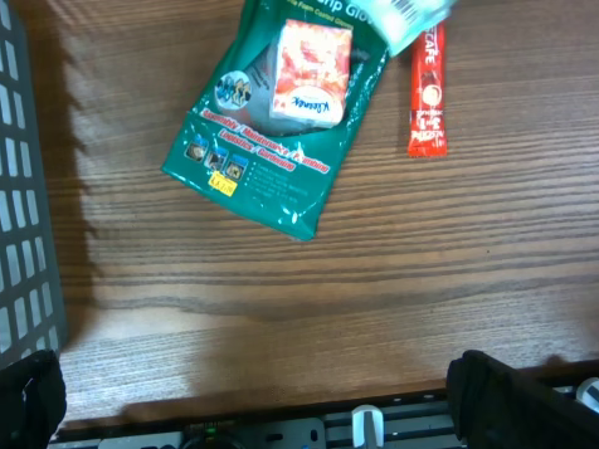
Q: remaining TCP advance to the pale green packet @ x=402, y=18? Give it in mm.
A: 282 millimeters
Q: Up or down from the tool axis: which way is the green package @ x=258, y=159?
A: down
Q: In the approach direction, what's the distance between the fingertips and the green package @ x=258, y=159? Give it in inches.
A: 9.9 inches
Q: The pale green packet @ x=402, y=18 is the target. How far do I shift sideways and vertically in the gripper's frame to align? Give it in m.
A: 0.109 meters to the right and 0.080 meters up
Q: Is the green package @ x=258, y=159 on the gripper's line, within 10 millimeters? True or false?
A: false
